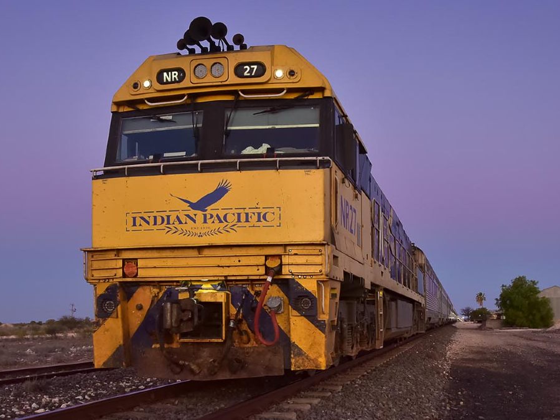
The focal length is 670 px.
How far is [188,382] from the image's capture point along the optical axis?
869cm

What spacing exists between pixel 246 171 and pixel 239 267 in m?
1.01

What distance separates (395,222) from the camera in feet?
52.1

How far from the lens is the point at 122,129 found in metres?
7.84

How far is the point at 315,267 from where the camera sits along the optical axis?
22.1 ft

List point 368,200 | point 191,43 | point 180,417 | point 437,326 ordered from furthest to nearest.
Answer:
point 437,326, point 368,200, point 191,43, point 180,417

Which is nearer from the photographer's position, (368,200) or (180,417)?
(180,417)

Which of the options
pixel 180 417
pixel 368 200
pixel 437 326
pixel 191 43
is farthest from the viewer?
pixel 437 326

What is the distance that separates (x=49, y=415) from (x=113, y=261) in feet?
6.20

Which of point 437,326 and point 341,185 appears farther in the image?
point 437,326

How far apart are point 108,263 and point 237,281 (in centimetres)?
144

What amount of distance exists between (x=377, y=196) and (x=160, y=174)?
5.87 meters

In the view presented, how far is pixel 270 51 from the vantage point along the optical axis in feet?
24.7

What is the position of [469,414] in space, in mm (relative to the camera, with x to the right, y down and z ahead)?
(2223, 2394, 7873)

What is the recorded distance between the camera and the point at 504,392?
9.68 m

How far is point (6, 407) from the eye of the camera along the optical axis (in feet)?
24.1

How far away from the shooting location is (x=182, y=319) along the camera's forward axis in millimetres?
6651

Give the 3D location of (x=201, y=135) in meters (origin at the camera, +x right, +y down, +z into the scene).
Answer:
(-0.87, -0.83, 7.44)

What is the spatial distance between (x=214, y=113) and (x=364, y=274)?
10.8 feet

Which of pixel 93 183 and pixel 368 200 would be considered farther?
pixel 368 200

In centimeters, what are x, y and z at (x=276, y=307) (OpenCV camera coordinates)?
(-3, 99, 683)

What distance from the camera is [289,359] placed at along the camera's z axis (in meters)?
6.85

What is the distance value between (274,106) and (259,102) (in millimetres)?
188
